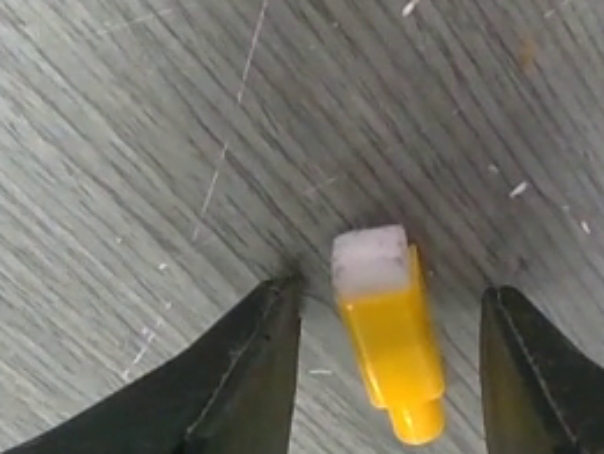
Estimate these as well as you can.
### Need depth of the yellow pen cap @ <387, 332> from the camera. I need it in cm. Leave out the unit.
14.1

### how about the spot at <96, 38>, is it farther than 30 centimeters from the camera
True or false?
false

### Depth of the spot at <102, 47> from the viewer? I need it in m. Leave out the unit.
0.128

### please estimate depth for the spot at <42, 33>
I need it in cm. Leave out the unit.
12.7

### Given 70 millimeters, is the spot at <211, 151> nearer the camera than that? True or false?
false

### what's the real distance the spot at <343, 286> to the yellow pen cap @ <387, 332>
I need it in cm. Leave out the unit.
1.1

